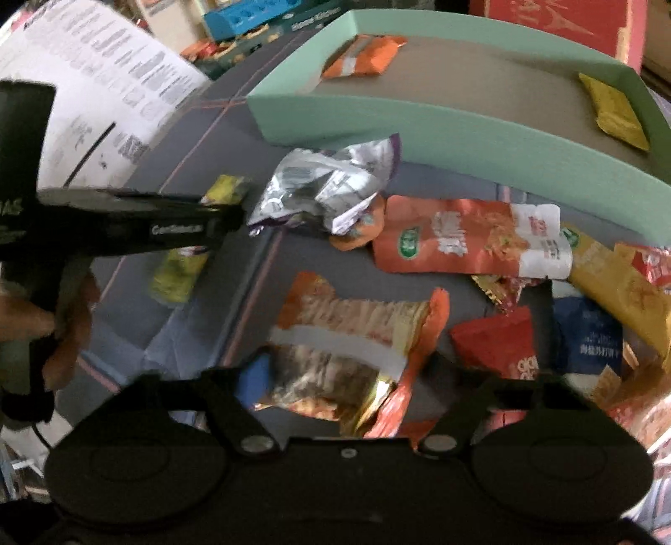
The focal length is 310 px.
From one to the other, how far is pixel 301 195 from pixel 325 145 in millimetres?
79

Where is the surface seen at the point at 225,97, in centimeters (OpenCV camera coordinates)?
(-16.5, -24.3, 34.9)

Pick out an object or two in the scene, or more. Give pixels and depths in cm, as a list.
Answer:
- noodle packet [348,335]: 12.3 cm

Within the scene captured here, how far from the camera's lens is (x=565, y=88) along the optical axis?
24.7 cm

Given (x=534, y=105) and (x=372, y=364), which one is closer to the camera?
(x=372, y=364)

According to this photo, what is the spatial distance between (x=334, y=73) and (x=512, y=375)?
33.6cm

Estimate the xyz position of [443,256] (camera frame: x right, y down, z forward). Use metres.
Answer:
(0.055, -0.012, 0.174)

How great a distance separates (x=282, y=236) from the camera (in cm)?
22.1

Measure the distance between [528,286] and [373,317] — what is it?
0.362 ft

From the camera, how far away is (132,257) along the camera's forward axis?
0.248 metres

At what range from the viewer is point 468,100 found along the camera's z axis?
0.827 feet

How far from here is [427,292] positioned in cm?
18.3

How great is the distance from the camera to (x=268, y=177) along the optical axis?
25.3 cm

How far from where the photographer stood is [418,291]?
0.185 m

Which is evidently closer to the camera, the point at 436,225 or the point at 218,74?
the point at 436,225

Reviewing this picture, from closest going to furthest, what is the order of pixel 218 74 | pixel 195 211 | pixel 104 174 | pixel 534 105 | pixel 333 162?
pixel 195 211, pixel 333 162, pixel 534 105, pixel 104 174, pixel 218 74

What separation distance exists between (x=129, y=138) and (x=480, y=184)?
51.7 centimetres

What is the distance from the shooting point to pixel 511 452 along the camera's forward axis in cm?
4.8
